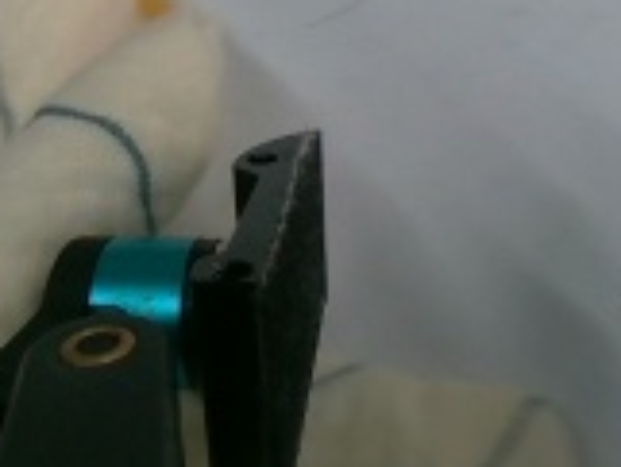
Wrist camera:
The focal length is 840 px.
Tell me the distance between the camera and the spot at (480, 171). It's about 4.8 inches away.
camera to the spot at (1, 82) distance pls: Its depth is about 4.6 inches.
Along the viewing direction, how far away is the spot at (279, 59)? Approximately 5.2 inches.
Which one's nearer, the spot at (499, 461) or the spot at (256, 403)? Looks like the spot at (256, 403).
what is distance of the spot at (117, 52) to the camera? Looks like 4.4 inches.
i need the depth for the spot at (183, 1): Approximately 5.4 inches.
